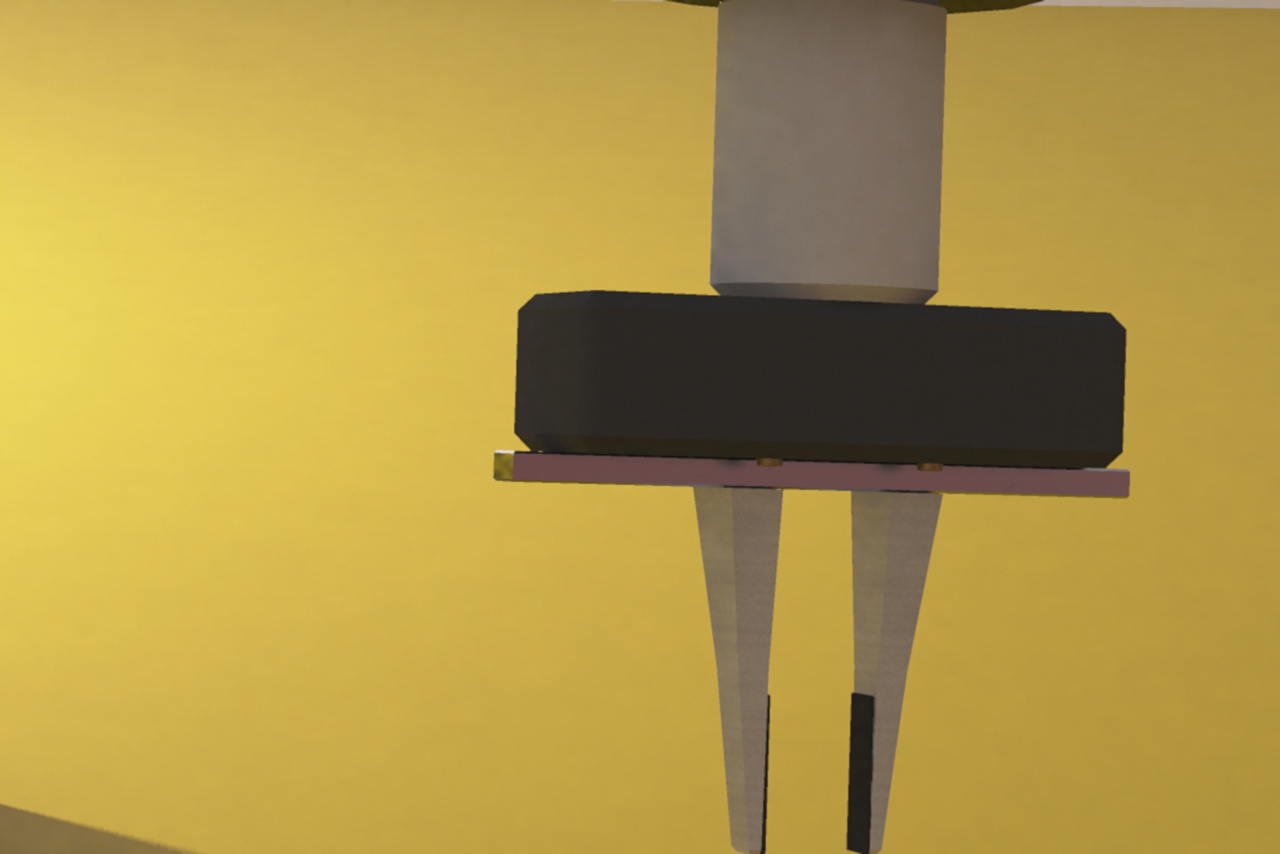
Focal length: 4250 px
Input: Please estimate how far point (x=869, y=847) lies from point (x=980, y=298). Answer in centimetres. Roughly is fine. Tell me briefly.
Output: Estimated: 235 centimetres.
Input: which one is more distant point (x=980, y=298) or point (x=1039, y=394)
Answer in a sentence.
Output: Point (x=980, y=298) is more distant.
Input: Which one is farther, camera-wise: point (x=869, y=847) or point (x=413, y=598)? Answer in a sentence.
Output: That's point (x=413, y=598).
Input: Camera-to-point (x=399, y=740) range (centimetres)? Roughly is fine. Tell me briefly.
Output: Approximately 207 centimetres.
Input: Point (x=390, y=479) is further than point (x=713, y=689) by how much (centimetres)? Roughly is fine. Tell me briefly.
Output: Roughly 41 centimetres farther from the camera.
